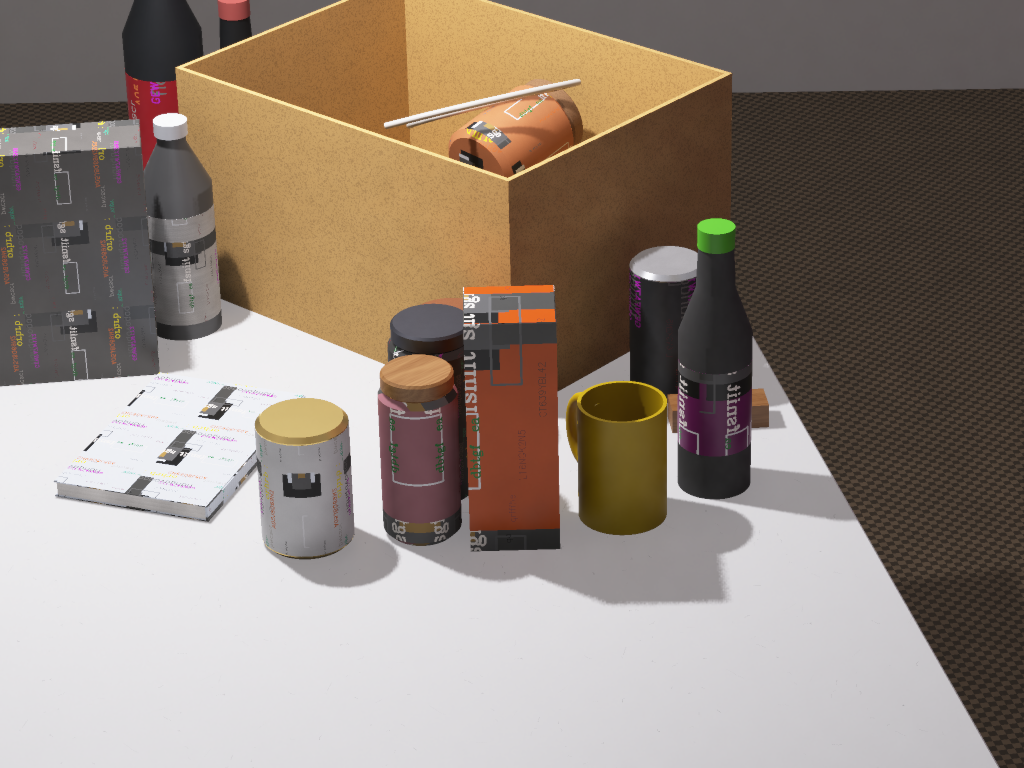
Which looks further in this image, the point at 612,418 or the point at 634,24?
the point at 634,24

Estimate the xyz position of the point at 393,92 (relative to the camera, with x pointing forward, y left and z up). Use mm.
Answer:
(3061, 115, 284)

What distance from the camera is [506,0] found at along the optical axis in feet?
17.938

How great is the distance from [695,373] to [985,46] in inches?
122.49

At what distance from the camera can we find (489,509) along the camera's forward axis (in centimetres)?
247.9

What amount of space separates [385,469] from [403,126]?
68.2 centimetres

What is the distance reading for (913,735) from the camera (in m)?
2.256

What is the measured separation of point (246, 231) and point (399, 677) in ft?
2.107

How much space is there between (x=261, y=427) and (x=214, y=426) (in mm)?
211

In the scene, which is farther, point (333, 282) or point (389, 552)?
point (333, 282)

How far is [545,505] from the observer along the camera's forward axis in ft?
8.131

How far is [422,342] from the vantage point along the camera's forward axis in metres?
2.491

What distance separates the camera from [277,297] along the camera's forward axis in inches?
112.37

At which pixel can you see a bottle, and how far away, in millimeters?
(715,374), 2509 millimeters

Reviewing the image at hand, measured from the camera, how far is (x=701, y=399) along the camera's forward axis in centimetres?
252.2

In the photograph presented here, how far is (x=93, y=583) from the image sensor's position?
2467 mm

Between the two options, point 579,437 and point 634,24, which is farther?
point 634,24

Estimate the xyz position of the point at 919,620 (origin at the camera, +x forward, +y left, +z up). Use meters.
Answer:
(3.991, -0.517, -0.300)
